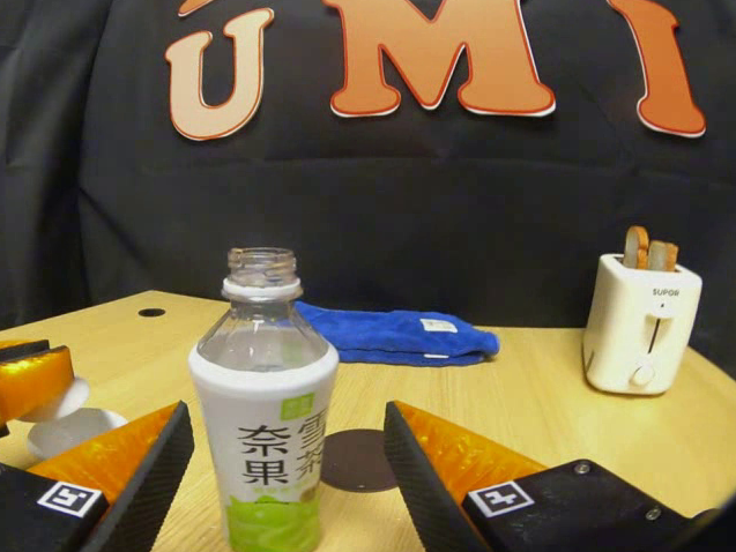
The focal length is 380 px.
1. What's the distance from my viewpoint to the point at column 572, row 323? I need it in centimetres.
50.7 cm
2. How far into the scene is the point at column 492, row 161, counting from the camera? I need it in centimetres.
45.7 cm
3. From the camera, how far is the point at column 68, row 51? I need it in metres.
0.558 m
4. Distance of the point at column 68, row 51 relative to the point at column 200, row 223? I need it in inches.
29.6 in
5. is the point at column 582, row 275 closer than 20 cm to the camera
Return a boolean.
false
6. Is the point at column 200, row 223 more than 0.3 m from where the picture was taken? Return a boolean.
true
